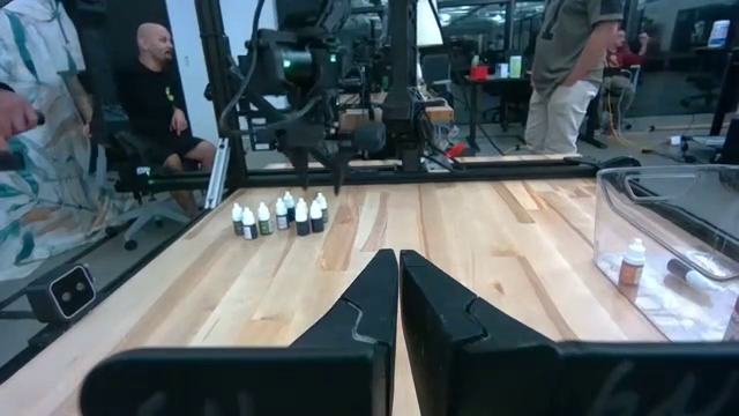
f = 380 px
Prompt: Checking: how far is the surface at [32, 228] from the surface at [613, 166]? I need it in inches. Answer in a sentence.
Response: Taking depth into account, the surface at [32, 228] and the surface at [613, 166] are 125.2 in apart.

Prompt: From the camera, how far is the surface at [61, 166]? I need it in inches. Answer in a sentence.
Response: The surface at [61, 166] is at a depth of 102.4 in.

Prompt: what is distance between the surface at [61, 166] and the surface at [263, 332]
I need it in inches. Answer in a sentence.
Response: The segment joining the surface at [61, 166] and the surface at [263, 332] has a length of 120.3 in.

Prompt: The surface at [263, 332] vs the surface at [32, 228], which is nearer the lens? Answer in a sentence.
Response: Between the surface at [263, 332] and the surface at [32, 228], the lens is nearest to the surface at [263, 332].

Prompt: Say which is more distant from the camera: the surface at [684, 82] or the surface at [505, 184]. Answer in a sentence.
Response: In terms of distance to the camera, between the surface at [684, 82] and the surface at [505, 184] the larger belongs to the surface at [684, 82].

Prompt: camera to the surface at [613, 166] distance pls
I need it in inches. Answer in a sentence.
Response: From the lens, the surface at [613, 166] is about 28.0 in away.

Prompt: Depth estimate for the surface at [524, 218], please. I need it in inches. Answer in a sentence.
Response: The image puts the surface at [524, 218] at a depth of 22.5 in.

